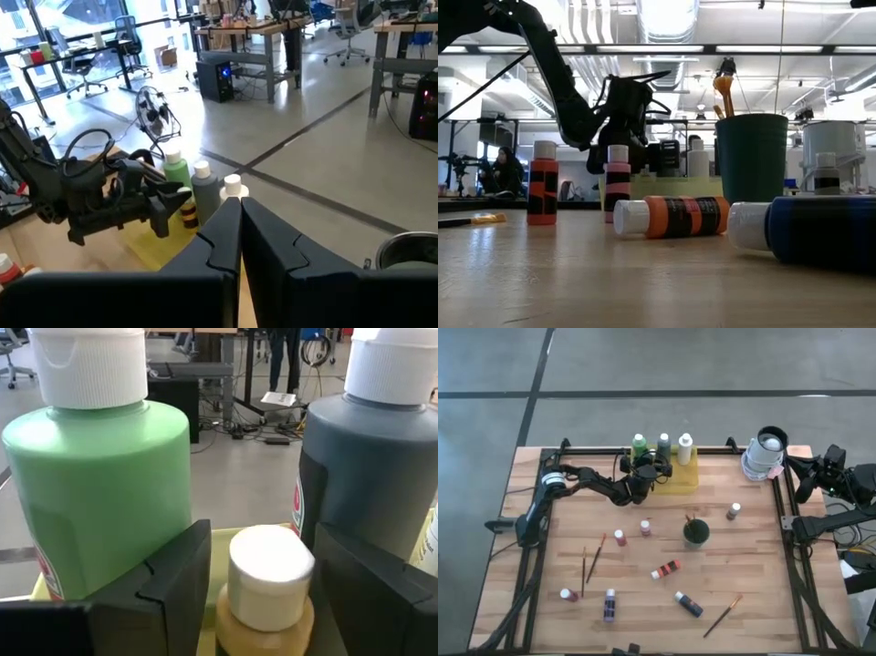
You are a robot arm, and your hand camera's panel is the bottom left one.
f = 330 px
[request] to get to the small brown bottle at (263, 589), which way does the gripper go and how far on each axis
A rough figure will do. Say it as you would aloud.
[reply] left two millimetres, down two millimetres, back twenty-five millimetres
